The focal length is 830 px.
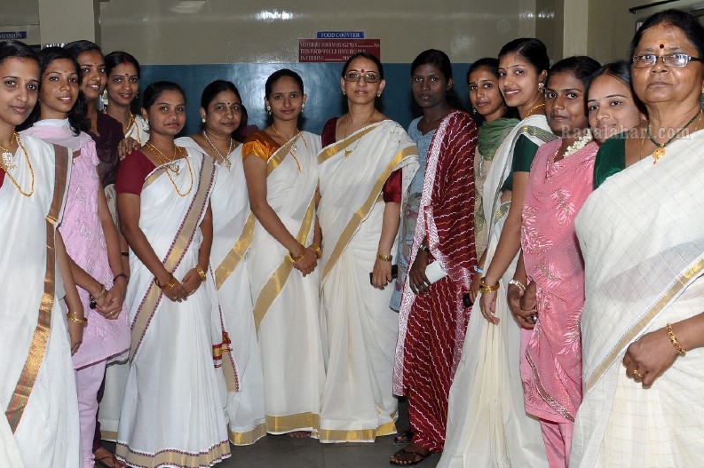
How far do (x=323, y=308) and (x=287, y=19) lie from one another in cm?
517

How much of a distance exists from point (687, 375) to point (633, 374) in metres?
0.12

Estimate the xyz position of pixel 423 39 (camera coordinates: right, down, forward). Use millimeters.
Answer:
(723, -1966, 8490)

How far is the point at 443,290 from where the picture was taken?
11.6 feet

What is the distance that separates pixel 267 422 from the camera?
3.89 metres

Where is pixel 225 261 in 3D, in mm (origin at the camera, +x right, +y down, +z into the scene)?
(-580, 126, 3781)

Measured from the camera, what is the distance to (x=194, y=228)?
351 centimetres

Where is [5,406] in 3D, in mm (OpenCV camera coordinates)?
(-1013, 504, 2390)

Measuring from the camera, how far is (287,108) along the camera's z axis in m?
3.81

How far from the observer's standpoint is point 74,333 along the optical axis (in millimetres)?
2917

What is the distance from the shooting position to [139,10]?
323 inches

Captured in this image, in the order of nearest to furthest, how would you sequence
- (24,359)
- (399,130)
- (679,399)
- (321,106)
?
(679,399) → (24,359) → (399,130) → (321,106)

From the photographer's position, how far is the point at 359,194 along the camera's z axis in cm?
381

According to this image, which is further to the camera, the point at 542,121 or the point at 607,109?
the point at 542,121

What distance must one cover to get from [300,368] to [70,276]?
1357 millimetres

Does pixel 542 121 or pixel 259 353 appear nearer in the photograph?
pixel 542 121

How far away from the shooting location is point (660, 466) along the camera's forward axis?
80.6 inches

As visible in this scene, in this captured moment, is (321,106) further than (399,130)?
Yes

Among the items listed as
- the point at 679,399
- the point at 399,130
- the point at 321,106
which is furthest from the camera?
the point at 321,106

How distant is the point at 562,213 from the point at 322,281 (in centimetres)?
148

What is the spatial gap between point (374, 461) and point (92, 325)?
52.8 inches

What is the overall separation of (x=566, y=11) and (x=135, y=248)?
499 centimetres

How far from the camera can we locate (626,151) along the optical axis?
7.30 ft
